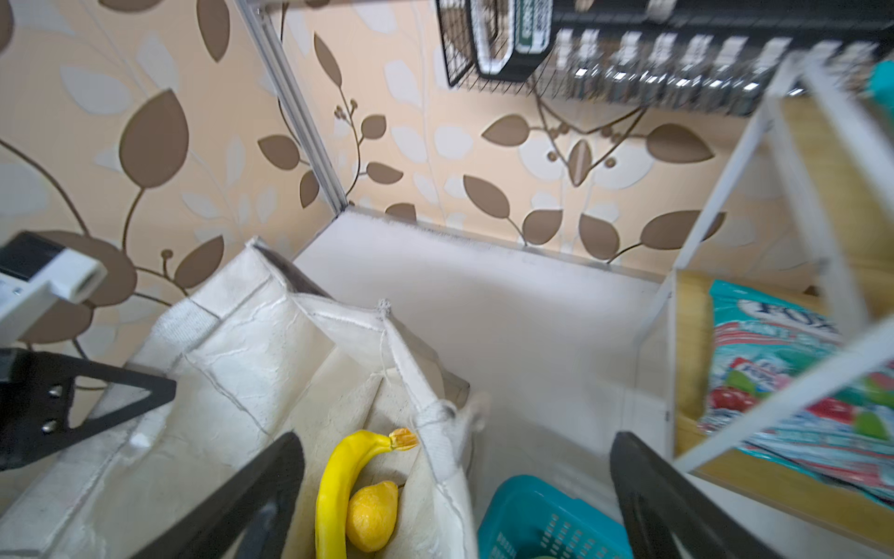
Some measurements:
Input: Give me the signed offset of the yellow lemon from the camera along each of the axes x right, y down, z forward, in m.
Output: (-0.090, 0.232, 0.337)
